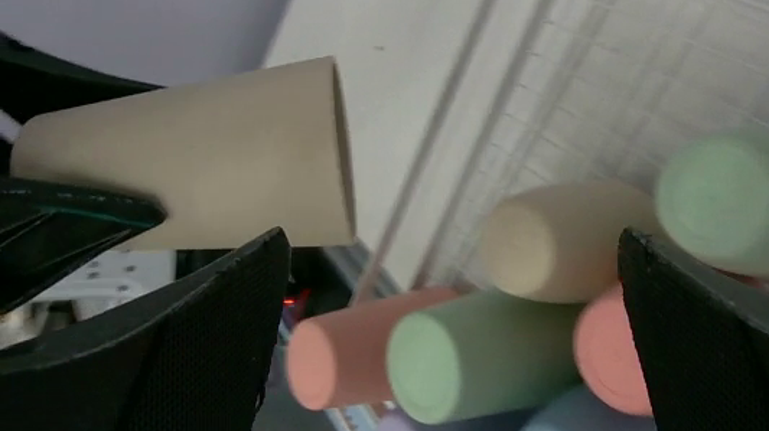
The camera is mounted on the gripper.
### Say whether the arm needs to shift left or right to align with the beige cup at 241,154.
Left, as far as I can tell.

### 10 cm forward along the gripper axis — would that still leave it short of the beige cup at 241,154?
no

